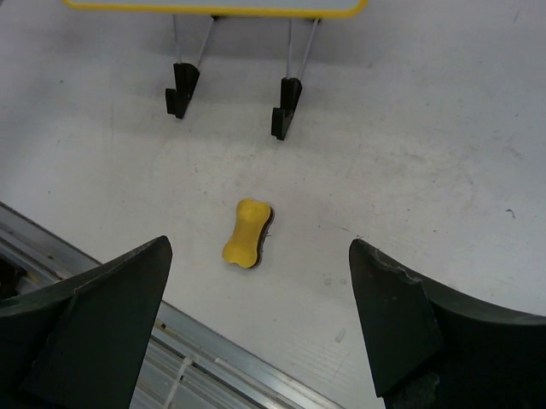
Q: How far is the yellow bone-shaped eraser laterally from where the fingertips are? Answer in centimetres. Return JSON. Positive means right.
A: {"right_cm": -2.8}
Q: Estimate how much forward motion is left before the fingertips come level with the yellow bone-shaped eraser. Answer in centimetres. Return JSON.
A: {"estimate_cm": 10.7}
